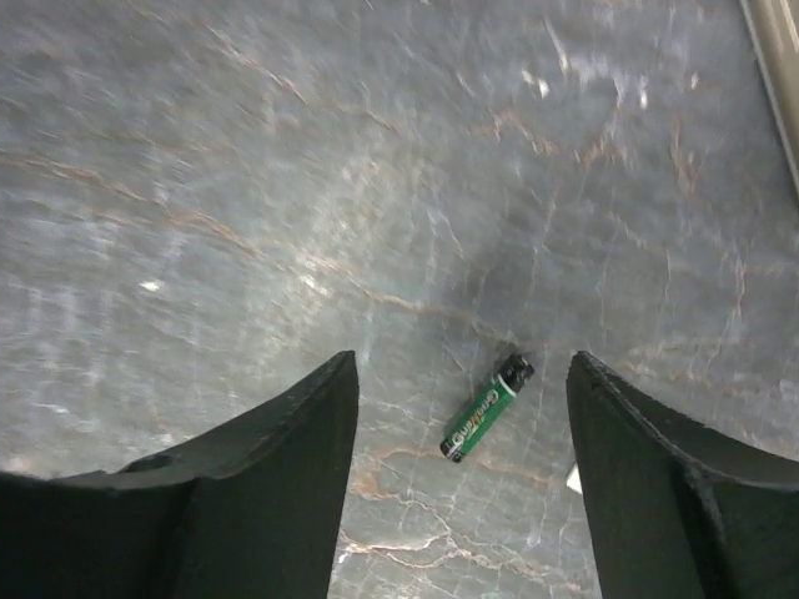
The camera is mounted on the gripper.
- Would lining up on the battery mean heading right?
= Yep
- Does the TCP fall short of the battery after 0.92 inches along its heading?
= Nope
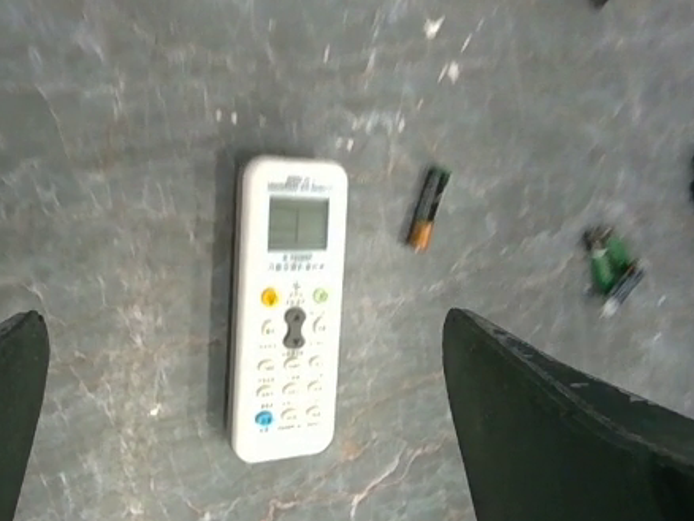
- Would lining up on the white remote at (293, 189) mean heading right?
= Yep
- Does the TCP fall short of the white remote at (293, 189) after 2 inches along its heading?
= Yep
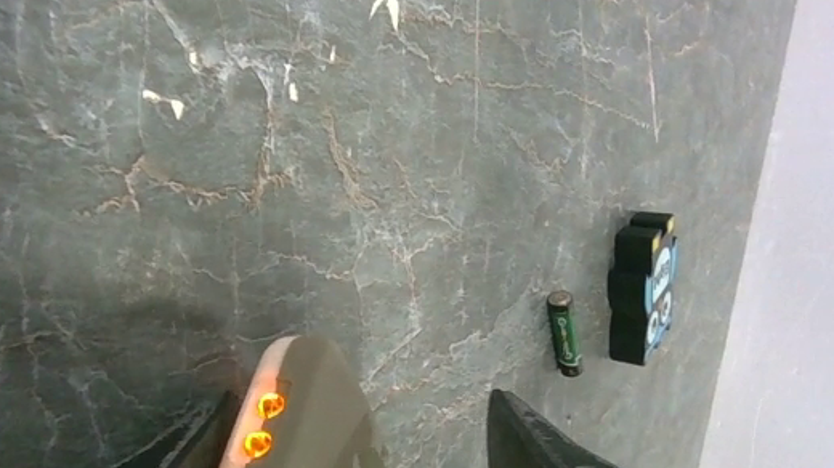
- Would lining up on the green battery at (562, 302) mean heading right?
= Yep
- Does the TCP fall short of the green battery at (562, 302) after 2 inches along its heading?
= Yep
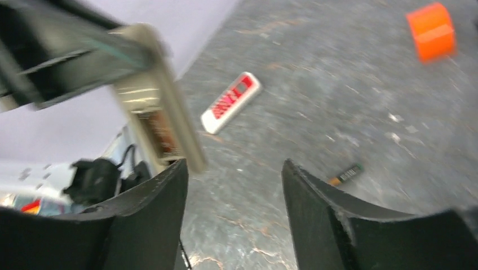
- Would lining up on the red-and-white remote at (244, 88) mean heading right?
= Yep
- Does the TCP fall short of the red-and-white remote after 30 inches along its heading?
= Nope
